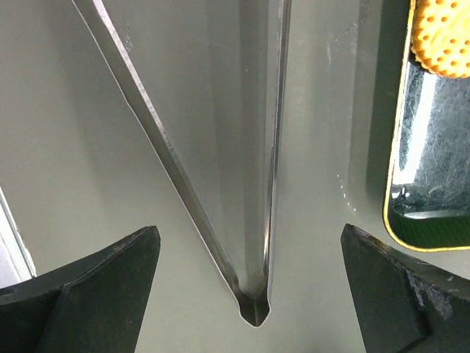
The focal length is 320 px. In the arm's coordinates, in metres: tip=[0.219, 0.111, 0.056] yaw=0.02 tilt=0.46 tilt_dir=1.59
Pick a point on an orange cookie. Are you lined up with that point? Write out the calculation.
Orange cookie: at (457, 36)
Going straight down, the gripper lands at: (249, 195)
Offset right in the picture ≈ 0.094 m
Offset up in the picture ≈ 0.083 m
Picture right, in the arm's axes = (cos(yaw), sin(yaw)) = (cos(0.02), sin(0.02)) = (1.000, 0.020)
Picture up, in the arm's axes = (-sin(yaw), cos(yaw)) = (-0.020, 1.000)
Move = offset right × picture right + offset up × picture up = 0.094 × (1.000, 0.020) + 0.083 × (-0.020, 1.000) = (0.092, 0.085) m
Target = tip + move = (0.219, 0.111) + (0.092, 0.085) = (0.311, 0.196) m
Distance to move = √(0.092² + 0.085²) = 0.125 m
Lined up (within 0.02 m)? 0.125 ≥ 0.02, so no
